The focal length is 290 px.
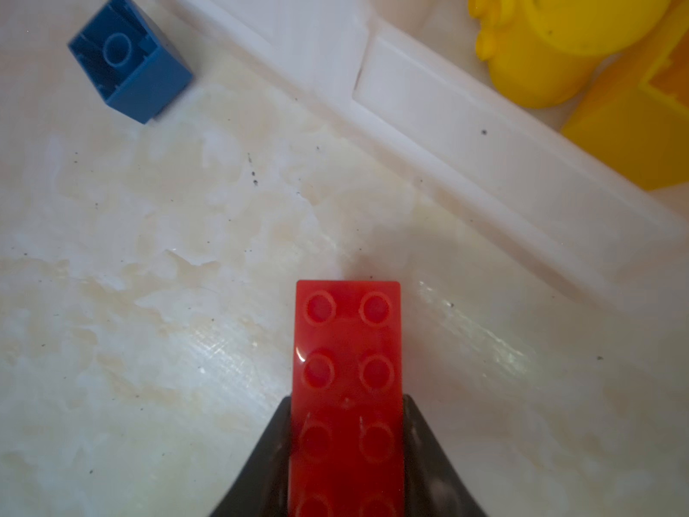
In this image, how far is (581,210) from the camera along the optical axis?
0.270 feet

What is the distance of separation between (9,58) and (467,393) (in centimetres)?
27.0

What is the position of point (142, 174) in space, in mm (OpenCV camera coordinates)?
(-97, -38, 137)

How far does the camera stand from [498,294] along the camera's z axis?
117 millimetres

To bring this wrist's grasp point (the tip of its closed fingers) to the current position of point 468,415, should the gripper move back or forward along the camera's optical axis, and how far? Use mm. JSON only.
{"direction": "forward", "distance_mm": 21}

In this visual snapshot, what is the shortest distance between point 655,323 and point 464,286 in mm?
69

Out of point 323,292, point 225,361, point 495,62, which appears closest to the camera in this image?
point 323,292

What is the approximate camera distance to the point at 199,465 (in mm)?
132

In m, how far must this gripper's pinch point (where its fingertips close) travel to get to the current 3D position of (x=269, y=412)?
0.047

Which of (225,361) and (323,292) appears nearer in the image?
(323,292)

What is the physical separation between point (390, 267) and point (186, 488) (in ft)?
0.430

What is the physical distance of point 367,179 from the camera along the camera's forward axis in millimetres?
124

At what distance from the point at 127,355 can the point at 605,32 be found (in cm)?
21.1

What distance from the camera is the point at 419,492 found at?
0.205ft

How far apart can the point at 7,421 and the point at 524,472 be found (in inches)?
9.48

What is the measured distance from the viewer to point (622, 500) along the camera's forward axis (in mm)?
111

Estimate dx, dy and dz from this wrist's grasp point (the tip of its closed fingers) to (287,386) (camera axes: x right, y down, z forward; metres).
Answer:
(-0.024, 0.003, 0.031)

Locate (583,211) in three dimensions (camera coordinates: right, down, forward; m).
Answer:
(0.067, -0.012, 0.082)

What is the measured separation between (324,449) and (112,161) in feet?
0.506

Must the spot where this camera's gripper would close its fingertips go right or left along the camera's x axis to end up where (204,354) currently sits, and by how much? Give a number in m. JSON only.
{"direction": "left", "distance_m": 0.064}

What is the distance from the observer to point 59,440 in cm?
14.1

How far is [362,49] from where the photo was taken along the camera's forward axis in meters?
0.087

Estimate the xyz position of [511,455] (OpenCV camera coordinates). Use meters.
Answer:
(0.065, 0.072, 0.116)

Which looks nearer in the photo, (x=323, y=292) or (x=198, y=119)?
(x=323, y=292)

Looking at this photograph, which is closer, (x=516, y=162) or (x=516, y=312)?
(x=516, y=162)

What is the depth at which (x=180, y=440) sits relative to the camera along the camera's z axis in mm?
133

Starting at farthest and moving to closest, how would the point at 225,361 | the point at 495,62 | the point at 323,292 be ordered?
the point at 225,361 → the point at 495,62 → the point at 323,292
